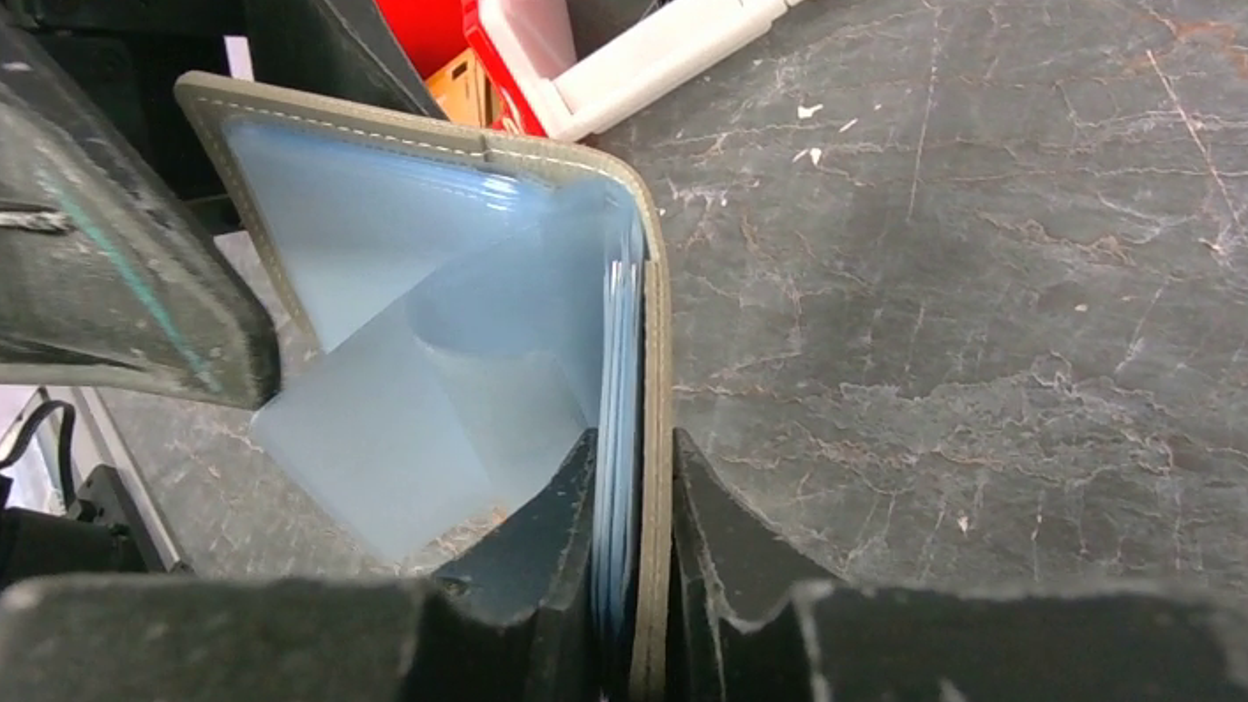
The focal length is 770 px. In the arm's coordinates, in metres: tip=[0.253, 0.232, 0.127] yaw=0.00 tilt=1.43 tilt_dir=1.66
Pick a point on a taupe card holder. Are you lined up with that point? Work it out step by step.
Taupe card holder: at (458, 240)
Where the gripper would land if lowered vertically: (832, 574)
Error right in the image ≈ -0.008 m
Error up in the image ≈ 0.021 m
Image right, in the arm's axes = (cos(yaw), sin(yaw)) = (cos(0.00), sin(0.00)) = (1.000, 0.000)
Image up, in the arm's axes = (-sin(yaw), cos(yaw)) = (0.000, 1.000)
Move = error right × image right + error up × image up = -0.008 × (1.000, 0.000) + 0.021 × (0.000, 1.000) = (-0.008, 0.021) m
Target = tip + move = (0.253, 0.232) + (-0.008, 0.021) = (0.245, 0.253) m
Distance to move = √((-0.008)² + 0.021²) = 0.022 m
Lined up (within 0.02 m)? 0.022 ≥ 0.02, so no
